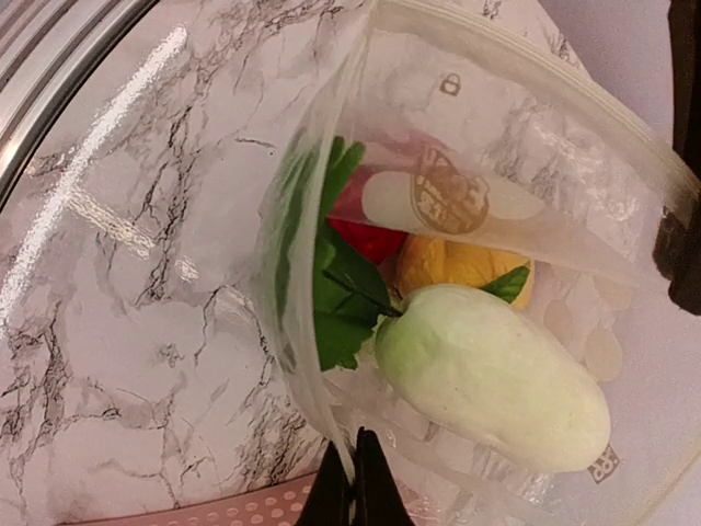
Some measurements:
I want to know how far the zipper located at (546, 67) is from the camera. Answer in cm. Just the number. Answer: 29.0
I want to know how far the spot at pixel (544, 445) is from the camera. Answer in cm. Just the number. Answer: 13.4
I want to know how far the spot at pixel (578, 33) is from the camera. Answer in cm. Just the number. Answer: 43.9
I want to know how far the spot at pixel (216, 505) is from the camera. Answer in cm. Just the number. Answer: 22.9
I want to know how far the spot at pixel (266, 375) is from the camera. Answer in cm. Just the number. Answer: 25.2
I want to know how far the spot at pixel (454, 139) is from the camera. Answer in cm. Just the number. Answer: 26.7
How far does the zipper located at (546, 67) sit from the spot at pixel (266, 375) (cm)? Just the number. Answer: 36.1
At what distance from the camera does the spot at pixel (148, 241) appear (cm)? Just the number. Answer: 21.3
